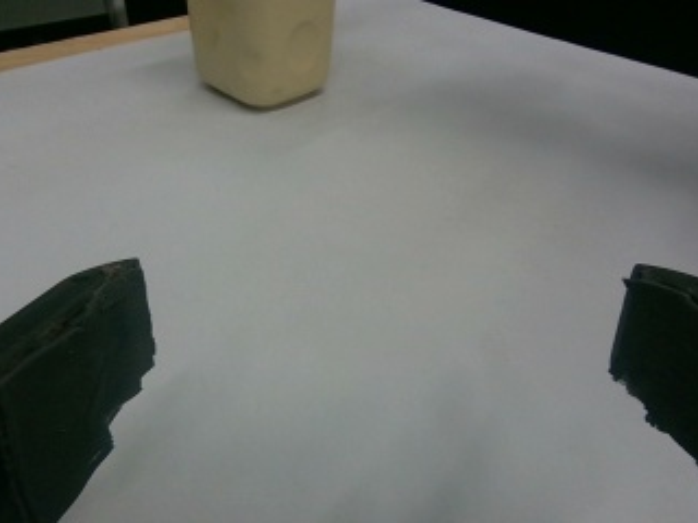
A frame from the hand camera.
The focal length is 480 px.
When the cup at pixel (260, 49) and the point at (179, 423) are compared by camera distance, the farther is the cup at pixel (260, 49).
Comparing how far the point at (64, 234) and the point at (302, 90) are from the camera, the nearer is the point at (64, 234).
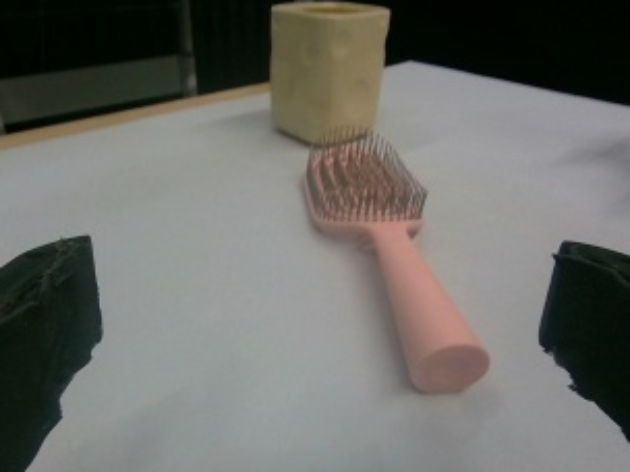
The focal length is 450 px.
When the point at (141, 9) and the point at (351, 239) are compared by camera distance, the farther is the point at (141, 9).
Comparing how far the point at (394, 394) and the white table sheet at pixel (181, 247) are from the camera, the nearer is the point at (394, 394).
